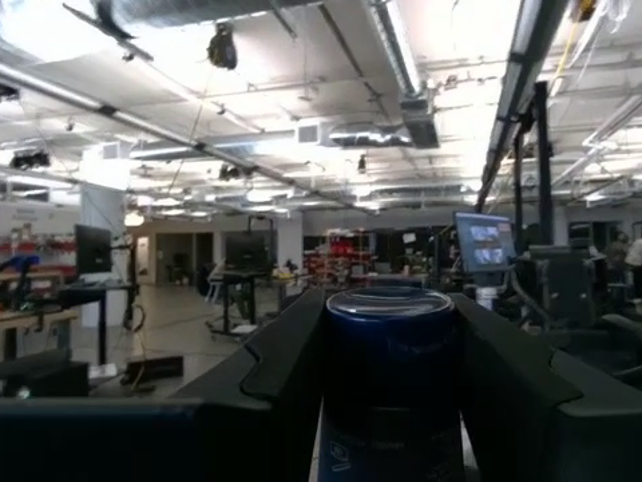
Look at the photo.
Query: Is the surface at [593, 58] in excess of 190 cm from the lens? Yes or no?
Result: yes
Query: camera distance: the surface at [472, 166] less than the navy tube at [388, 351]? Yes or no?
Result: no
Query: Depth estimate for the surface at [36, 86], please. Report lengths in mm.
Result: 3897 mm
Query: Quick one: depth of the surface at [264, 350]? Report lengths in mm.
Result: 75 mm
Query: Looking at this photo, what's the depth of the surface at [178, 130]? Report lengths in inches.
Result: 212.1 in
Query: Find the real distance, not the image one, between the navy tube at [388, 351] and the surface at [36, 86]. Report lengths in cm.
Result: 474.3 cm
